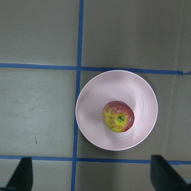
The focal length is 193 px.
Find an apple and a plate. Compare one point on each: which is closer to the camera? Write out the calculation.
Apple: pixel (118, 116), depth: about 42.0 cm
Plate: pixel (90, 111), depth: about 48.9 cm
Compare the depths: 42.0 < 48.9
Closer: apple
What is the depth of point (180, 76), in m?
0.484
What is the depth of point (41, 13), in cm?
45.8
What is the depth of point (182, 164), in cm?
51.9
